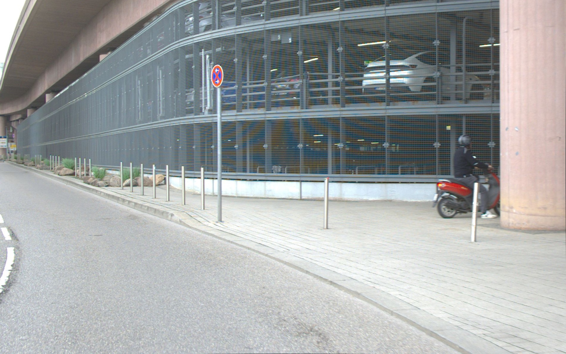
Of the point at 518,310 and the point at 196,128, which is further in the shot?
the point at 196,128

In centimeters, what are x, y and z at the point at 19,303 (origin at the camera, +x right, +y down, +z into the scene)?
(-262, 130, 1012)

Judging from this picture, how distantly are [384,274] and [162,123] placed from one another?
28.4m

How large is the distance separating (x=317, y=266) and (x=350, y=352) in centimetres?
494

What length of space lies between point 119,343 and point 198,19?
1028 inches

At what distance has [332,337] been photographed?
8043 mm

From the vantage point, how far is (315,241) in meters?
15.7

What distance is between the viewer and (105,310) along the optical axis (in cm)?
954

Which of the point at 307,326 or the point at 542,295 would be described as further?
the point at 542,295

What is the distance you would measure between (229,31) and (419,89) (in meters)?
6.87

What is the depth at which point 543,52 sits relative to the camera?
16821 mm

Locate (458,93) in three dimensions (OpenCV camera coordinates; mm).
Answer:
(5103, -2287, 29002)

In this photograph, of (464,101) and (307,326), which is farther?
(464,101)

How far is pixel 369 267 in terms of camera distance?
12.2 metres

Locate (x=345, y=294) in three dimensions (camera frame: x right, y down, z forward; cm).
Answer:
(66, 123, 1036)

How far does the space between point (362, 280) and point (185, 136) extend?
2402cm

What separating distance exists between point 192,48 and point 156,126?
24.1 feet

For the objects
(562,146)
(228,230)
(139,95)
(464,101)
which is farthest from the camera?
(139,95)

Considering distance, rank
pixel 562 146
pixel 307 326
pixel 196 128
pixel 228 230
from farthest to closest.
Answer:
pixel 196 128, pixel 228 230, pixel 562 146, pixel 307 326

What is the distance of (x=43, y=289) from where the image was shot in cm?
1117

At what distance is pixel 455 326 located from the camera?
824 cm

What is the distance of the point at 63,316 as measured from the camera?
9.21 m

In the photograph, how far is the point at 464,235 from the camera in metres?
16.4
